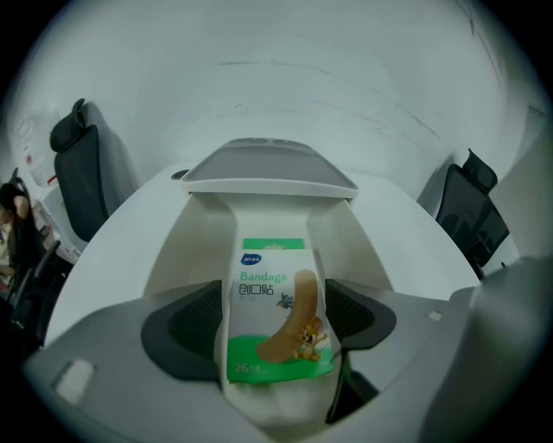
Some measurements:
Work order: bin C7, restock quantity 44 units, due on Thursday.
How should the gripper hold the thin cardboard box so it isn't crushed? Gently, by its sides
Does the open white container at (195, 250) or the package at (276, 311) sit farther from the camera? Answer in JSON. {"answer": "open white container"}
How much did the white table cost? Can't tell from the photo
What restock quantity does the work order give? 44 units
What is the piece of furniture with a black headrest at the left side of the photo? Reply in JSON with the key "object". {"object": "office chair"}
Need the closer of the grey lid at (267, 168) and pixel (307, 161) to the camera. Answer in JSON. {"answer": "grey lid at (267, 168)"}
